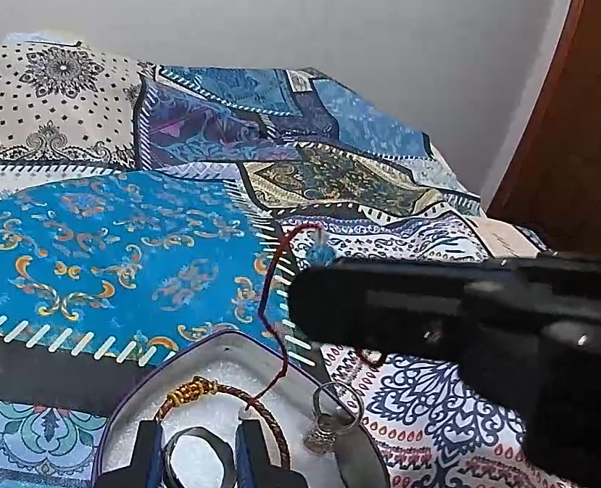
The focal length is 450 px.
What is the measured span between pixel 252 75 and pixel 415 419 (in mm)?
763

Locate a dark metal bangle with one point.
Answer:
(198, 436)

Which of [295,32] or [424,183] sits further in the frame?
[295,32]

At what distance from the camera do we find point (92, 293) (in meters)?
0.20

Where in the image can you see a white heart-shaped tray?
(354,472)

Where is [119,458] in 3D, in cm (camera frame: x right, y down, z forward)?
(-5.2, 6.2, 11.2)

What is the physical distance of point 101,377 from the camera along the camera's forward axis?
0.548 ft

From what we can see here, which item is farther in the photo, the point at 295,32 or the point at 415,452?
the point at 295,32

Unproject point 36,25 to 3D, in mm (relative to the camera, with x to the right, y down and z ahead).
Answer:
(-738, -713, 1069)

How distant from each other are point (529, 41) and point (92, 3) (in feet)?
6.33

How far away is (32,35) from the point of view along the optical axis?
569mm

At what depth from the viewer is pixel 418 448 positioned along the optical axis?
183mm

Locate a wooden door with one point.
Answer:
(586, 109)

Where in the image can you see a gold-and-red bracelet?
(199, 387)

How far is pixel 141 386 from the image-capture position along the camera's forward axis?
14.1cm

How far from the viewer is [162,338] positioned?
0.20 metres

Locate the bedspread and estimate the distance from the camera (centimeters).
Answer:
(85, 262), 21.7 centimeters

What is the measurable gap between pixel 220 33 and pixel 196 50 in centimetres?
9.6

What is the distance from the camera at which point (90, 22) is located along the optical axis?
1148 mm

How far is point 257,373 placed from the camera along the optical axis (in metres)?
0.18

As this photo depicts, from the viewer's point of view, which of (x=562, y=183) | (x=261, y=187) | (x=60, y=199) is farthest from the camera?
(x=562, y=183)

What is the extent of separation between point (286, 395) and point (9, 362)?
0.383 feet

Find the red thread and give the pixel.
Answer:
(262, 310)
